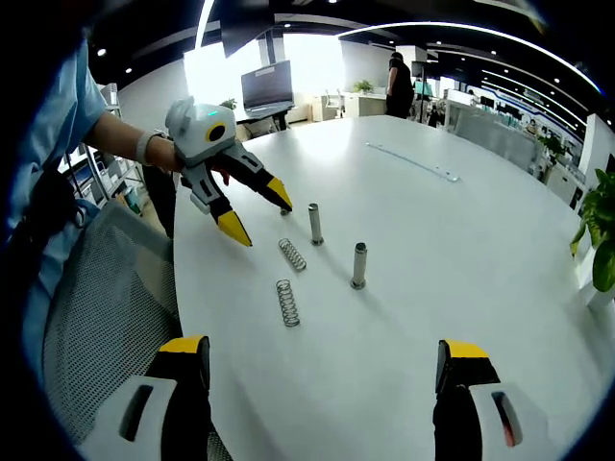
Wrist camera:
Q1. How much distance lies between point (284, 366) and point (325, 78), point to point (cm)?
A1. 489.2 centimeters

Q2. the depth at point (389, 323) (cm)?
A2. 18.5 centimeters

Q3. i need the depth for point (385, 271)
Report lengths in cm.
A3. 23.2 centimeters

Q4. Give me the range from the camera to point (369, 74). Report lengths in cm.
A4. 344.0 centimeters

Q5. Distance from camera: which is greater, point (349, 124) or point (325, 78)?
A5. point (325, 78)

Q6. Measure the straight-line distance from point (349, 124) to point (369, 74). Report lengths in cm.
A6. 446.6 centimeters

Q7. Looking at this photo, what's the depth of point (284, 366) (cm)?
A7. 16.3 centimeters

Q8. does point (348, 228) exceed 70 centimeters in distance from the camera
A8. no

